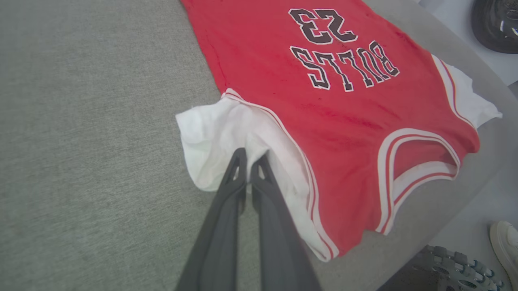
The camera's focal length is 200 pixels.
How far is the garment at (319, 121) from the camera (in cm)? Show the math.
Real size ~ 29.3 cm
Edges: (196, 34), (413, 188)
Size in pixels = sqrt((413 - 196)**2 + (188 - 34)**2) = 266 px
Depth = focal length * real size / size in pixels = 200 * 29.3 / 266 = 22.0 cm
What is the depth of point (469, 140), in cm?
24.3
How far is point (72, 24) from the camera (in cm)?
19.9
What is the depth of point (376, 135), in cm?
21.2
